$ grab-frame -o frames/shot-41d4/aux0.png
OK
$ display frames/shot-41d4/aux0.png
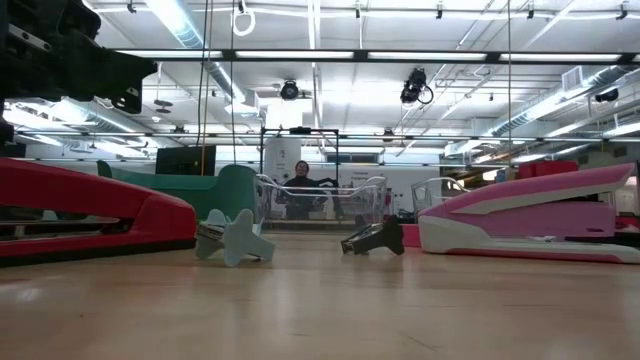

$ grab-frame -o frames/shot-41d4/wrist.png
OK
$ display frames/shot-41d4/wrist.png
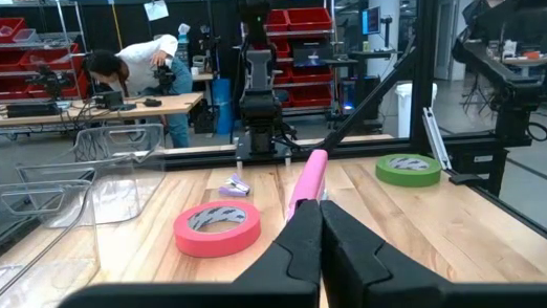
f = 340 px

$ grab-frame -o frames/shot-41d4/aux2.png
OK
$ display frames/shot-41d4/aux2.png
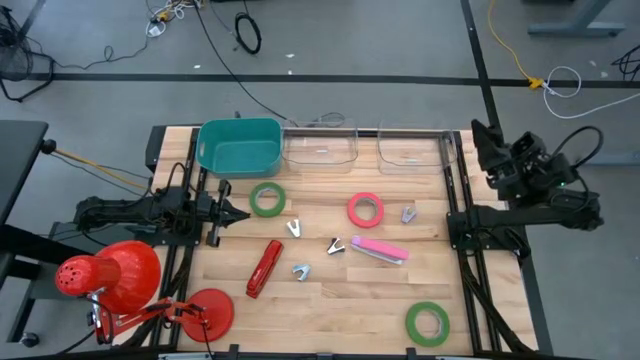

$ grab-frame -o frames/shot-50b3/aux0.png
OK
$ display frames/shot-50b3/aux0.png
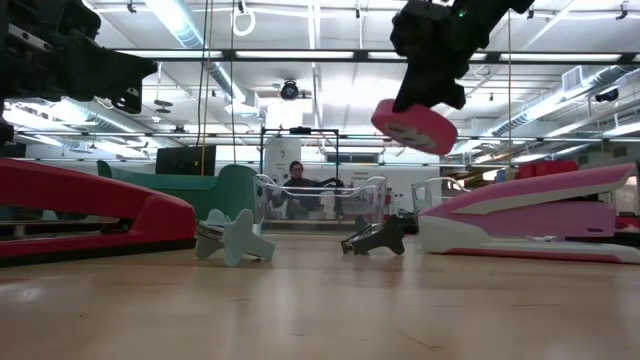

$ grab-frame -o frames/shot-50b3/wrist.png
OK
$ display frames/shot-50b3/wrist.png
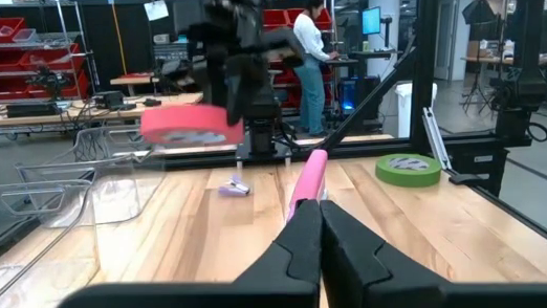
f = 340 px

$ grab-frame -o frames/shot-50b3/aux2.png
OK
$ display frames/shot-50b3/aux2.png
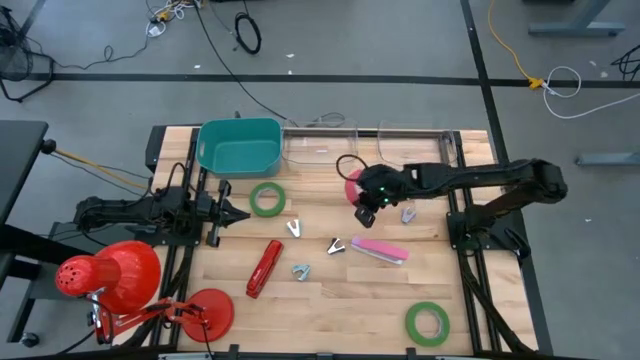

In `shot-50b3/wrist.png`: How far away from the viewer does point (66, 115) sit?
Roughly 198.4 centimeters from the viewpoint.
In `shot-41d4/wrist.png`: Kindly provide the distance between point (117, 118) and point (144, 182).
145.5 centimeters or so.
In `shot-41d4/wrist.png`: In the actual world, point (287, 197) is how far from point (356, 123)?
Straight line: 27.1 centimeters.
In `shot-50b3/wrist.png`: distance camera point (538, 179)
Maybe 264.1 centimeters.
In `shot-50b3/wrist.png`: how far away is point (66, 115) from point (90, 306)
Estimated: 228.0 centimeters.
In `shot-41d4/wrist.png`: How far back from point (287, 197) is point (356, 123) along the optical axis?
About 16.1 centimeters.
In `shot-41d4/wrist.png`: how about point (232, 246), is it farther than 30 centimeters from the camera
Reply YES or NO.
YES
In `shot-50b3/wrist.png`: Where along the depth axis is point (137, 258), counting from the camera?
That's 44.5 centimeters.
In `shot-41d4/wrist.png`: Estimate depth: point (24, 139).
Roughly 392.8 centimeters.
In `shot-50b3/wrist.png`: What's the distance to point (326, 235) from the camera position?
About 8.4 centimeters from the camera.
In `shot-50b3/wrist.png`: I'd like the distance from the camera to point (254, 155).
Roughly 76.8 centimeters.
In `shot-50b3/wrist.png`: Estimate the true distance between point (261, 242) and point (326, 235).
About 39.0 centimeters apart.
